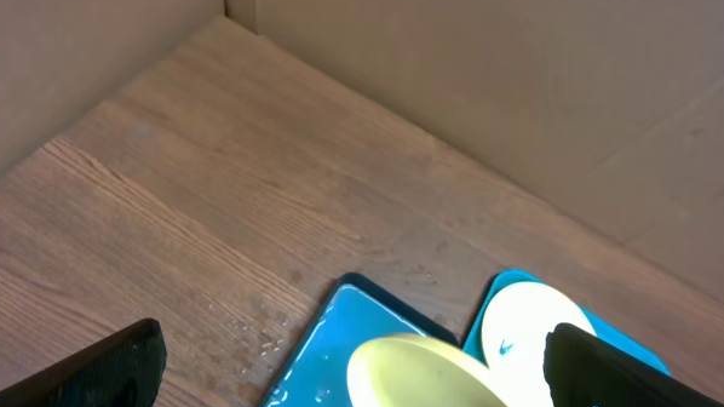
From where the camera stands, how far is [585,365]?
0.265ft

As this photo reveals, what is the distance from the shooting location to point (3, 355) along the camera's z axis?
44.1 cm

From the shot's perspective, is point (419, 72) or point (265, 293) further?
point (419, 72)

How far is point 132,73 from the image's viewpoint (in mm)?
663

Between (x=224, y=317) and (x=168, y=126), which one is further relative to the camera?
(x=168, y=126)

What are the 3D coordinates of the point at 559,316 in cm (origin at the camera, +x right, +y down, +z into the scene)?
(30.2, 17.3, 60.2)

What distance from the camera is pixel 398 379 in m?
0.331

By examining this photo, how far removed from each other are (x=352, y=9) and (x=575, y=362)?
65.3 centimetres

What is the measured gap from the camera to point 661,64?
476 mm

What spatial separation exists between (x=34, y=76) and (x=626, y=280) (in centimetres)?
95.8

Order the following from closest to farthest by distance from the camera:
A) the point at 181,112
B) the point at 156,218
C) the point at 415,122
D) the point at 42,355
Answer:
the point at 42,355 → the point at 156,218 → the point at 181,112 → the point at 415,122

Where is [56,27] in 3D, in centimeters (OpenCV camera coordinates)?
(-40.7, -23.4, 51.1)

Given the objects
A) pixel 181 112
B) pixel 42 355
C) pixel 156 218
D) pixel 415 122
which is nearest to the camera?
pixel 42 355

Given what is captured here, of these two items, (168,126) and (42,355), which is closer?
(42,355)

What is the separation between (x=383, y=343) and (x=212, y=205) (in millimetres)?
369

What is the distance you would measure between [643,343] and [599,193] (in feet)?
0.807

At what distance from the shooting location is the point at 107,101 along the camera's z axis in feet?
2.040

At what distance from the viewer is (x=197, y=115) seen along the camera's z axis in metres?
0.645

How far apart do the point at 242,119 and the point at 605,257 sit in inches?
26.41

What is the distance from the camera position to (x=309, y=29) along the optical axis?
2.323 ft

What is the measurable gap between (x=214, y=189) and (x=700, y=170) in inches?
27.19

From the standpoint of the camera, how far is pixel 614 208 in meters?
0.659

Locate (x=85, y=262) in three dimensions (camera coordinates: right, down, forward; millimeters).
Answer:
(-362, 77, 504)
